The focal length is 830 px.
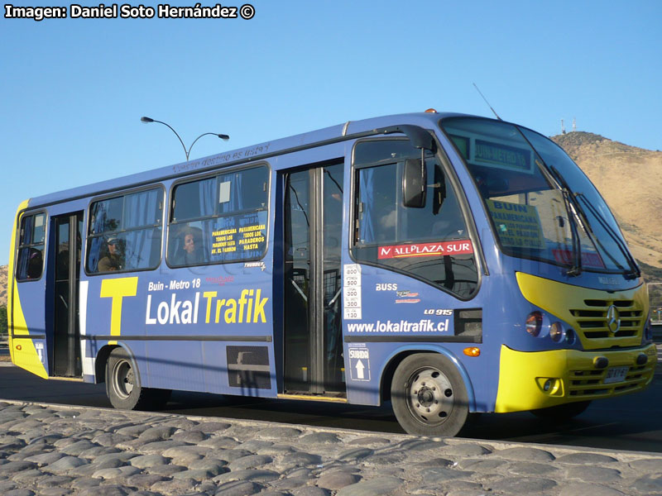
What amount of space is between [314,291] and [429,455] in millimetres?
3113

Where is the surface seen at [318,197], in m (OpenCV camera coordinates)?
(-0.14, -0.55, 9.14)

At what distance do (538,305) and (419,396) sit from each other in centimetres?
145

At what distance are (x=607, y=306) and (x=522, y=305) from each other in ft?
3.38

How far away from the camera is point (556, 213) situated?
7.66 metres

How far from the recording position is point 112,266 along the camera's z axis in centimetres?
1218

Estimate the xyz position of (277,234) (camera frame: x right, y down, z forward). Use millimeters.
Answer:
(-603, -154, 9438)

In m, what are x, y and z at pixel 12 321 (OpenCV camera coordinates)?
(-5.47, 1.26, 14.37)

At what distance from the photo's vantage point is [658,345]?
2252 cm

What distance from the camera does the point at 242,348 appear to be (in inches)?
384

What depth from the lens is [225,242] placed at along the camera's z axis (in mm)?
10148

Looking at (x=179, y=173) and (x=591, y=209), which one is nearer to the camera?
(x=591, y=209)

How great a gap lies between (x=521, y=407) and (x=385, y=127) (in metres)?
3.01

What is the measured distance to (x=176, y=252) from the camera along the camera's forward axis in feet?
36.0

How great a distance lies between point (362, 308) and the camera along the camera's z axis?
818cm

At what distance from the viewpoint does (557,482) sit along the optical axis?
5211 mm

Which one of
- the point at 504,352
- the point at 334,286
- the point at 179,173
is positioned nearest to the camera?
the point at 504,352

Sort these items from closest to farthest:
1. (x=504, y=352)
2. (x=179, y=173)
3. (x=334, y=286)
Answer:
(x=504, y=352) < (x=334, y=286) < (x=179, y=173)

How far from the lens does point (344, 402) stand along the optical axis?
8359 millimetres

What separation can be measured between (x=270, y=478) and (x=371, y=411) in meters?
4.97

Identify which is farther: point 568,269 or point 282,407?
point 282,407

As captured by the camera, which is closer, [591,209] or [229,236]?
[591,209]

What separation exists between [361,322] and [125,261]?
4.98 metres
